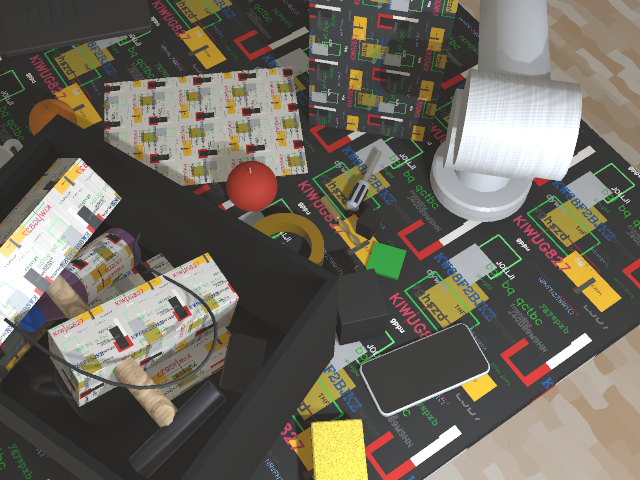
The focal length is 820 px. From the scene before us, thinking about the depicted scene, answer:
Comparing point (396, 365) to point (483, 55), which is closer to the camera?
point (483, 55)

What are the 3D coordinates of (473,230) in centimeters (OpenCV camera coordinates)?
(21.8, -1.4, 115.8)

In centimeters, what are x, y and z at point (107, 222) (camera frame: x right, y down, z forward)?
(-29.9, -2.5, 114.6)

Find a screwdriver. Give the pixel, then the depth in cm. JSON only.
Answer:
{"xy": [361, 187], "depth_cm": 116.7}

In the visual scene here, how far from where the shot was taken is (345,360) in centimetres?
105.6

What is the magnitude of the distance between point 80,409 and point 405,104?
0.603 metres

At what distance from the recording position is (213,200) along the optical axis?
3.865 feet

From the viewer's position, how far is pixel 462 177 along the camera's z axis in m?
1.148

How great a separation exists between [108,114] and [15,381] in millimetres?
438

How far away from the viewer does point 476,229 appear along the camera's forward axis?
1159mm

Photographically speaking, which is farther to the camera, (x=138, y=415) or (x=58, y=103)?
(x=58, y=103)

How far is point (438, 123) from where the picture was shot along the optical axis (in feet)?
4.116

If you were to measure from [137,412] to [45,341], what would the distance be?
6.33 inches

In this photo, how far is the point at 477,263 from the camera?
1.131m

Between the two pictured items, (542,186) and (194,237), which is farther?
(542,186)

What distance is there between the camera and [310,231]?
3.694 feet

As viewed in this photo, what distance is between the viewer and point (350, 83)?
1.154 metres

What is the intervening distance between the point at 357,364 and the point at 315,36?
17.21 inches
